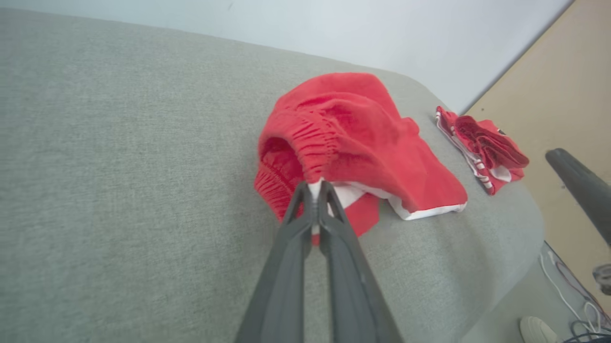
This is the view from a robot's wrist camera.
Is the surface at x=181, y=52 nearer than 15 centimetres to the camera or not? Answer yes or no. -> No.
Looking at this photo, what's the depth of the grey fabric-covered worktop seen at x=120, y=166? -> Around 16.1 centimetres.
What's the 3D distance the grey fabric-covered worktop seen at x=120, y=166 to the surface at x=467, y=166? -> Around 45.8 centimetres.
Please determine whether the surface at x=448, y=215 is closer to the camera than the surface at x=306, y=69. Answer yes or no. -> Yes.
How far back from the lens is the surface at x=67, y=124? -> Around 16.3 centimetres.
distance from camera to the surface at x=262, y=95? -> Around 27.8 centimetres.
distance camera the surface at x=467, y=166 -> Around 37.8 centimetres.
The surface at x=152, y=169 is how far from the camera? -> Around 16.9 centimetres.
